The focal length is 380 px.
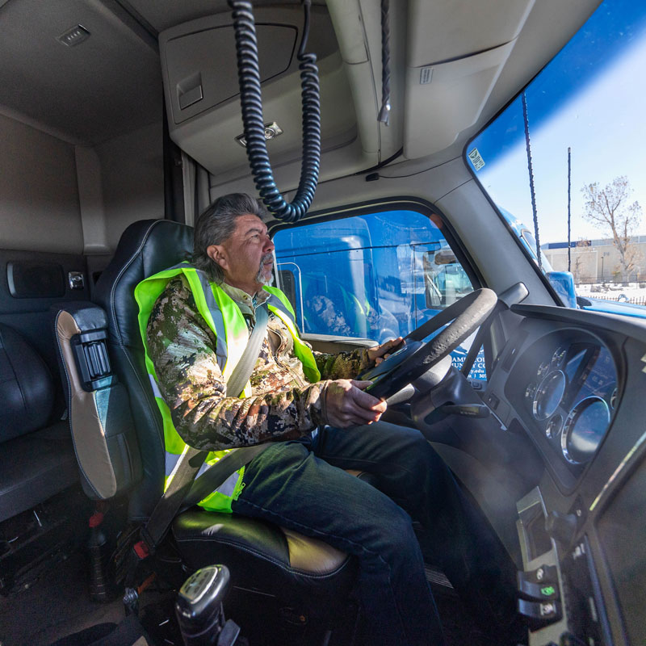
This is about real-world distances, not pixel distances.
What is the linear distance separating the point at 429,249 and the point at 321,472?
1355 millimetres

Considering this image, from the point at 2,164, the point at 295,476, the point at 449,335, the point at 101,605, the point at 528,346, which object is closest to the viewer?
the point at 449,335

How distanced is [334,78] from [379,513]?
1645 millimetres

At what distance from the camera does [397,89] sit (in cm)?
140

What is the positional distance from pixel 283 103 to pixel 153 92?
1.01m

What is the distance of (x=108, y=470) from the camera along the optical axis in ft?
4.09

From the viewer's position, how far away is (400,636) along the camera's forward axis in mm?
1020

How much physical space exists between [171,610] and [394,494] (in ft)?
2.91

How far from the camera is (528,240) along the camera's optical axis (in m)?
1.67

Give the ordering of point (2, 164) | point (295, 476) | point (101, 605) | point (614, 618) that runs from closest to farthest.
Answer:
point (614, 618) < point (295, 476) < point (101, 605) < point (2, 164)

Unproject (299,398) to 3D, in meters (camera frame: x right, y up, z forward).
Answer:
(-0.06, -0.20, 1.02)

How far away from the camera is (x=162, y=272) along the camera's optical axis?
4.22ft

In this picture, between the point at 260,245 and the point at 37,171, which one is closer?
the point at 260,245

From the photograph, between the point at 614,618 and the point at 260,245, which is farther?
the point at 260,245

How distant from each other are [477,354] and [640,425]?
1.10 meters

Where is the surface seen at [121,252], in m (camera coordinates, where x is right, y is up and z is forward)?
(-0.74, 0.26, 1.39)

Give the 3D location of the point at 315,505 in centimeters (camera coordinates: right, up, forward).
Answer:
(-2, -52, 107)

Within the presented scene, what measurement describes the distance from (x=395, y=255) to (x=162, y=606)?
197 cm

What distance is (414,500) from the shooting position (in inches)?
53.9

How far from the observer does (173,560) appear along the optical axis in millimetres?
1272

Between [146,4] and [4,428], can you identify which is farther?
[4,428]

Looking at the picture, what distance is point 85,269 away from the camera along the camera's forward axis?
2.60m

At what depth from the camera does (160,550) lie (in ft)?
4.16
